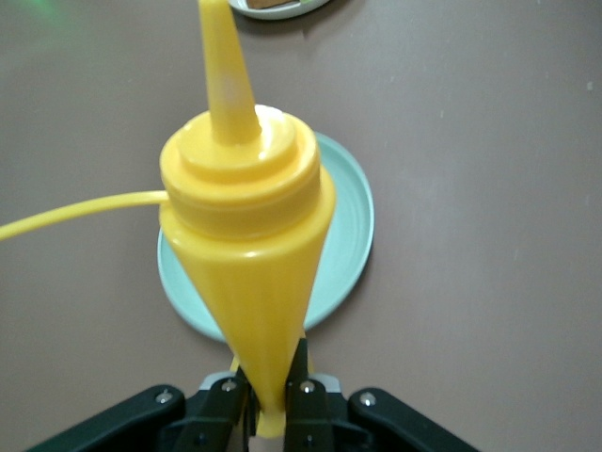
How far away does the spot at pixel (38, 192) sit from the point where this was shot?
A. 44.3cm B. 99.0cm C. 66.2cm
A. 44.3cm
Can you tell if the spot at pixel (294, 234) is closer to the camera than the spot at pixel (179, 69)?
A. Yes B. No
A. Yes
How far off is the spot at pixel (199, 340) from whoever took this picture?
A. 32.0cm B. 15.9cm
A. 32.0cm
Between the spot at pixel (376, 266) and the spot at pixel (193, 229), which is at greater depth?
A. the spot at pixel (193, 229) B. the spot at pixel (376, 266)
B. the spot at pixel (376, 266)
I'm wondering how far the spot at pixel (376, 266) is from the spot at pixel (220, 268).
A. 23.9cm B. 11.7cm
A. 23.9cm
Could you estimate how far the spot at pixel (220, 268) is from the camera?
A. 5.2cm B. 3.3cm C. 8.2cm
C. 8.2cm
How far do you reckon the spot at pixel (294, 234) is from the spot at pixel (179, 69)?
A. 83.0cm B. 46.5cm
B. 46.5cm
